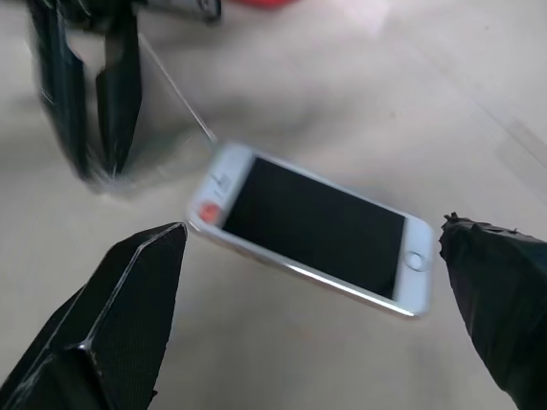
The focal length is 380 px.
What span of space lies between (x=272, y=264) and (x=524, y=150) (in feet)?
0.668

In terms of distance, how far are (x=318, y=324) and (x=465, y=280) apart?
82mm

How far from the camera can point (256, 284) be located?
163mm

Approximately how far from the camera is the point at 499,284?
75 mm

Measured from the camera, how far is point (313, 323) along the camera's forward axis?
0.159 meters

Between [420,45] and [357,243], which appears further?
[420,45]

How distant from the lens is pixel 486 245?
81mm

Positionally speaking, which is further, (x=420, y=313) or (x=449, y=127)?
(x=449, y=127)

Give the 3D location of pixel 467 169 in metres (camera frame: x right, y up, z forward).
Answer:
(0.121, 0.022, 0.232)

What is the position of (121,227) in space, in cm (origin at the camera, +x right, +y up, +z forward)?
(-6.5, -1.0, 16.3)

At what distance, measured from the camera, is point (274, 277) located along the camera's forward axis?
0.549 feet

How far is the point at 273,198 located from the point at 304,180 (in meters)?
0.021

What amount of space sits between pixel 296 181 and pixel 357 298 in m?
0.066

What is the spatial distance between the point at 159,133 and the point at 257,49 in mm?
99

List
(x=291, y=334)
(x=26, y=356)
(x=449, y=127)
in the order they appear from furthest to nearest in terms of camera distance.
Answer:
(x=449, y=127) > (x=291, y=334) > (x=26, y=356)

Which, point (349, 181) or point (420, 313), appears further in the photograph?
point (349, 181)

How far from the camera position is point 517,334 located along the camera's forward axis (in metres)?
0.070

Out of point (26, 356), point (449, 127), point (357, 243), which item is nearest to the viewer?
point (26, 356)

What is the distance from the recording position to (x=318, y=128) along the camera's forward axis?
22.3 cm

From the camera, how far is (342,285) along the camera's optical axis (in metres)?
0.171

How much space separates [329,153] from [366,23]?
15.5 centimetres

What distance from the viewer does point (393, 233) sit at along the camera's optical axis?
19.2 centimetres

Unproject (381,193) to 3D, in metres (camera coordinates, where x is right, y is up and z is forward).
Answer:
(0.059, 0.006, 0.206)
